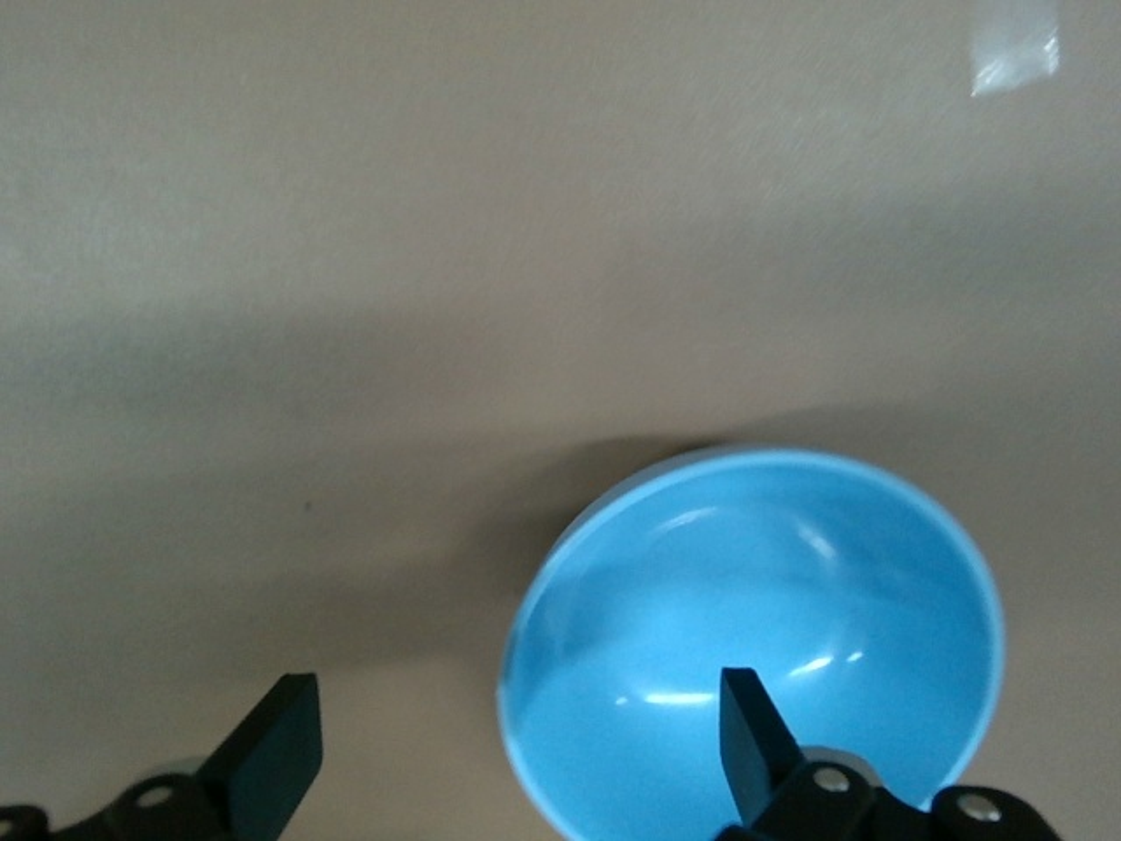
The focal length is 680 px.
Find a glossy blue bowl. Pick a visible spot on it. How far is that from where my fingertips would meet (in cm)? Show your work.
Where the fingertips would meet: pixel (523, 684), depth ≈ 16.4 cm
Glossy blue bowl: pixel (754, 650), depth ≈ 23.1 cm
Forward = object depth − fingertip depth = 23.1 − 16.4 = 6.7 cm
Right of the fingertips ≈ 7.4 cm
Down from the fingertips ≈ 1.4 cm
Total distance = √(forward² + right² + down²) = √(6.7² + 7.4² + 1.4²) = 10.1 cm
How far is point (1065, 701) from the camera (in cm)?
25.0
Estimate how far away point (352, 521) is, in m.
0.220
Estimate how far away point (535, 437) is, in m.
0.215
